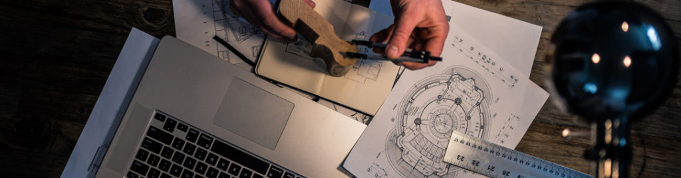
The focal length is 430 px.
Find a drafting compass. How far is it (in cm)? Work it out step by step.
Location: (402, 59)
Edges: (346, 52), (441, 59)
Span in the image = √((441 − 346)² + (59 − 52)²) = 95 px
True span ≈ 13.1 cm
Depth = focal length × true span / span in the image = 430 × 13.1 / 95 = 59.3 cm
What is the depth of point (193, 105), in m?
0.693
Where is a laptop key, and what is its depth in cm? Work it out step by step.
Location: (239, 157)
Edges: (213, 145), (266, 169)
Span in the image = √((266 − 213)² + (169 − 145)²) = 58 px
True span ≈ 9.4 cm
Depth = focal length × true span / span in the image = 430 × 9.4 / 58 = 69.7 cm
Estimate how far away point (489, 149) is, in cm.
71.8
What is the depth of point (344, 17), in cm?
72.5
